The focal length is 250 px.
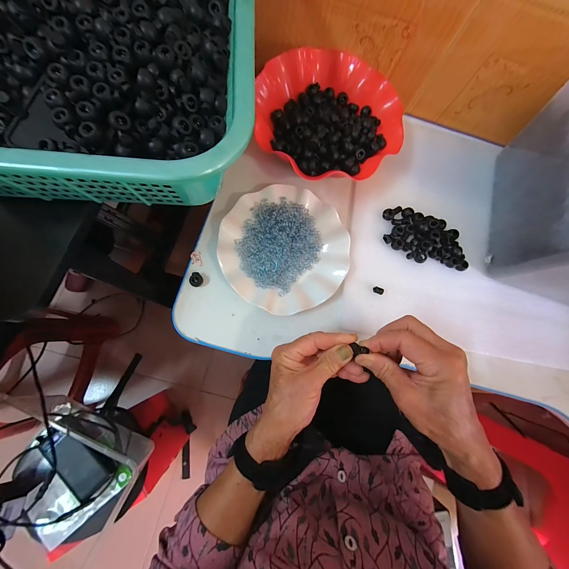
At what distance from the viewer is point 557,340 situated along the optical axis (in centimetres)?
38.6

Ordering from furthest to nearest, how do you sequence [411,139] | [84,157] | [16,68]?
1. [411,139]
2. [16,68]
3. [84,157]

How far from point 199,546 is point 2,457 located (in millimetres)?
732

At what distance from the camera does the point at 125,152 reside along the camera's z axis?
0.22m

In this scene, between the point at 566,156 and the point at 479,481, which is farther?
the point at 566,156

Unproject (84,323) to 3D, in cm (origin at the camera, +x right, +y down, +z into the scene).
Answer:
(-59.7, 11.5, 73.7)

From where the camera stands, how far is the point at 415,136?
17.15 inches

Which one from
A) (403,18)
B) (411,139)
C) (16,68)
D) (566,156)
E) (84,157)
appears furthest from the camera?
(411,139)

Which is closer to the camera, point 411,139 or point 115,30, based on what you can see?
point 115,30

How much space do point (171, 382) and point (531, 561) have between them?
36.99 inches

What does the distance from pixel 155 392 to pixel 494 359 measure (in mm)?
965

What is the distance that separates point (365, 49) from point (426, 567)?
2.171 feet

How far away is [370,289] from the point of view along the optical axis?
363 mm

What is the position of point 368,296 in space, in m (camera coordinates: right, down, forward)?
(0.123, 0.018, 0.361)

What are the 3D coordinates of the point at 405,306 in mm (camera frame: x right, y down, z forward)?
(176, 33, 359)

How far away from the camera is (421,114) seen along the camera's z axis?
45.4cm

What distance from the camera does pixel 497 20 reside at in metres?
0.32

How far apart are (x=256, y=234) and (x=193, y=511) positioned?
0.34 m

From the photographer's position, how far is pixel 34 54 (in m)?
0.21

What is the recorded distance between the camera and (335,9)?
13.65 inches

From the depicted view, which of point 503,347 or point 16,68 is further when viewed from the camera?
point 503,347

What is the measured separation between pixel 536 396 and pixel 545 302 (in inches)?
5.76

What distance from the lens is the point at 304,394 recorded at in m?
0.25
